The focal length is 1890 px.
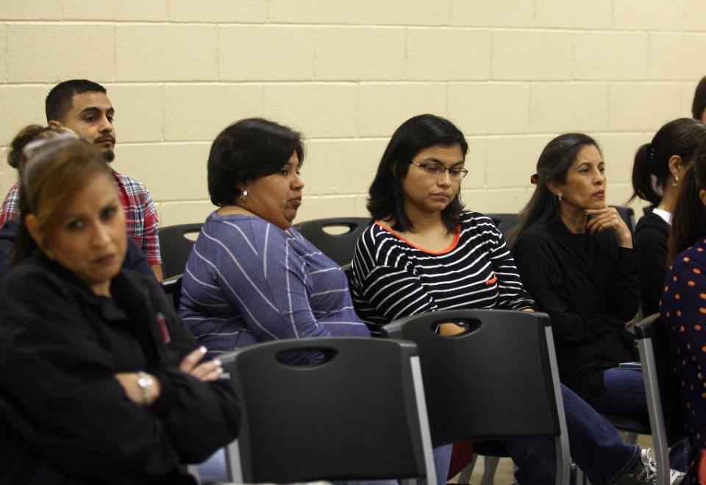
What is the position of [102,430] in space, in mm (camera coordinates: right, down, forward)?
(-369, 276, 2781)

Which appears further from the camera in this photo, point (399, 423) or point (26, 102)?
point (26, 102)

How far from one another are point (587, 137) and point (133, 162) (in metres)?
1.83

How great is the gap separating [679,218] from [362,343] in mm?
1204

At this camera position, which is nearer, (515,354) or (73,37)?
(515,354)

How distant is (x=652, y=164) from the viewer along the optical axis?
616 centimetres

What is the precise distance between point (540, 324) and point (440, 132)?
96cm

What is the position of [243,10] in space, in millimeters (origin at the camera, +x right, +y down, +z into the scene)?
(-410, -869, 7086)

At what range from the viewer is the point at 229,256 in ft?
14.2

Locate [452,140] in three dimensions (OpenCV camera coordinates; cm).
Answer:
(28, -29, 532)

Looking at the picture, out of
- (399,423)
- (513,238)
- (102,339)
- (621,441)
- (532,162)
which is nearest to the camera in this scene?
(102,339)

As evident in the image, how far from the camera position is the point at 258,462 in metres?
3.73

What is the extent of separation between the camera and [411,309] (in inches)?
196

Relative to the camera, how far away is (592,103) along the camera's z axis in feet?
27.7

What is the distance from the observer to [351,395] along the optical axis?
3.84 meters

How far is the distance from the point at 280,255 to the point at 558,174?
1.68 metres

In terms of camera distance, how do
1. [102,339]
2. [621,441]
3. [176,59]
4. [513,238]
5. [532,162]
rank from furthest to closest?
[532,162] > [176,59] > [513,238] > [621,441] > [102,339]

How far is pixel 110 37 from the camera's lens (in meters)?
6.73

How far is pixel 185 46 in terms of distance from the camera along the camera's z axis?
695 cm

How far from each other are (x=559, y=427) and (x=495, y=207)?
12.2 ft

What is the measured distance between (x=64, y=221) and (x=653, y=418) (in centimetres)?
217

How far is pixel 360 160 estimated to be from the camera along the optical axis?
7.62 meters

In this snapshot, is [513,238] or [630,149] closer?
[513,238]
